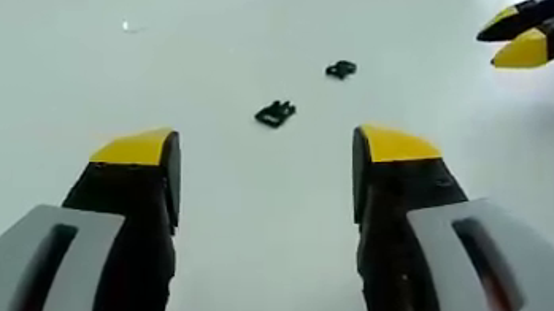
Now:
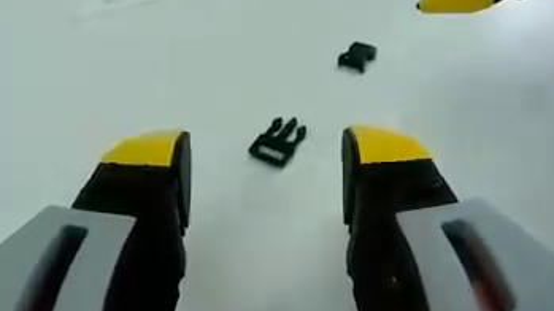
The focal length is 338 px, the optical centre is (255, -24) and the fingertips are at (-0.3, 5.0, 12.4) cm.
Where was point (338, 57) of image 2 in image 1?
[326, 69]
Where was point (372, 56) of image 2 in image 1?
[352, 70]
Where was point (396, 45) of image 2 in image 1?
[381, 66]
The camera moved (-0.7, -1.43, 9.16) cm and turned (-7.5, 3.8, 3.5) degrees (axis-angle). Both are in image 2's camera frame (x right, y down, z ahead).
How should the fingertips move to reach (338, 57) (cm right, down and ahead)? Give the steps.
In image 1: (326, 69)
Lens distortion: small
Corrected for the turn = (326, 69) rotated by (7.5, -3.8, -3.5) degrees = (305, 18)
Disparity in y = 18 - 57 = -39 px
Pixels from centre = 18 - (-24) = 42 px
Depth = (focal length * move down - pixels from centre * move ahead) / disparity = (338 * (-1.43) - 42 * 9.16) / (-39) = (-483.34 - 384.72) / (-39) = -868.06 / (-39) = 22.3 cm
Right of the camera: about 5.7 cm
Down from the camera: about 5.6 cm
From the fingertips = (right, down, depth) - fingertips = (5.7, 5.6, 22.3) - (-0.3, 5.0, 12.4) = (6.0, 0.6, 9.9) cm
Between the fingers? no
